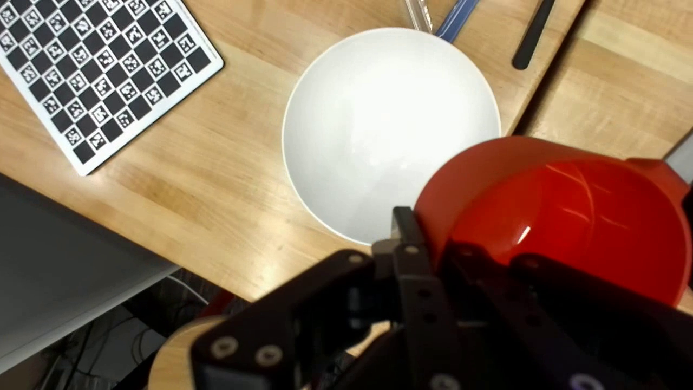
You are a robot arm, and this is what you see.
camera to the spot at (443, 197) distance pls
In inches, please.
About 5.8 inches.
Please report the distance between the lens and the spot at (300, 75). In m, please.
About 0.395 metres.
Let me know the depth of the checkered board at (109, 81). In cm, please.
About 41.0 centimetres.
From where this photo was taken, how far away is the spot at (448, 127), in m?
About 0.362 metres.
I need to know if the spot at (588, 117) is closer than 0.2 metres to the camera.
No.
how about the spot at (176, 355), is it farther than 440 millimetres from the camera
Yes.
